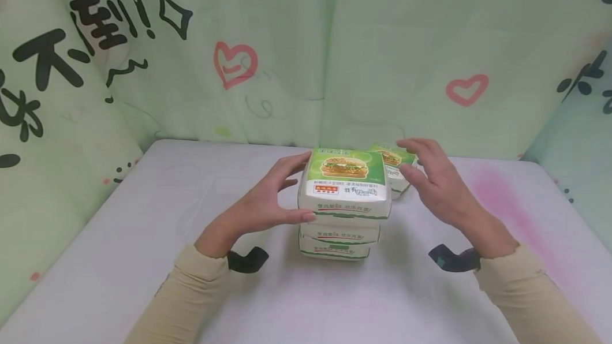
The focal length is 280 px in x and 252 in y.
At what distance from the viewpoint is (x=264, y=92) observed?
639 millimetres

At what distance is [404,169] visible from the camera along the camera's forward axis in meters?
0.359

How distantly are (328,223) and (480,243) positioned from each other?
0.191 meters

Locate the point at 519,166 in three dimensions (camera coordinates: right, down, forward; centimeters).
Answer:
(54.3, -1.7, 70.2)

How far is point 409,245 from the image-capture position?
52.7 centimetres

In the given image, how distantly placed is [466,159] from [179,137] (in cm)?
75.9

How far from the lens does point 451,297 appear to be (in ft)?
1.504

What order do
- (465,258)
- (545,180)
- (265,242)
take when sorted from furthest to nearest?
(545,180)
(265,242)
(465,258)

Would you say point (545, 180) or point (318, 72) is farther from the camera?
point (545, 180)

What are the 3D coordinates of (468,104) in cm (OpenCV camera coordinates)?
(36.0, -16.7, 60.9)

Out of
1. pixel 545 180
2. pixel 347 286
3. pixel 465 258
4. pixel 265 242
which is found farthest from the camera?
pixel 545 180

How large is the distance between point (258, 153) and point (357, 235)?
0.398 meters

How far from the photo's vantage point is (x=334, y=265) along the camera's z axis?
504 millimetres

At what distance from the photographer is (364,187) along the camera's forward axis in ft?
1.157

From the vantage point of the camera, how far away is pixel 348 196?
1.146 ft

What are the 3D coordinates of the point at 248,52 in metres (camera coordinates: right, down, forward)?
(-0.121, -0.278, 0.578)

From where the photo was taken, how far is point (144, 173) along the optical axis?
65.6 centimetres

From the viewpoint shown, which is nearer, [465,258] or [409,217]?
[465,258]

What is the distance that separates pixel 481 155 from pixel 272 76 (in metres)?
0.574

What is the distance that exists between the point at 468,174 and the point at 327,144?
35.9cm

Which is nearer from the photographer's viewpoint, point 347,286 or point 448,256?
point 448,256

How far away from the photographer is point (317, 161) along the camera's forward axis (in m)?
0.394

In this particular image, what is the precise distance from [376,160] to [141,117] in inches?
24.07
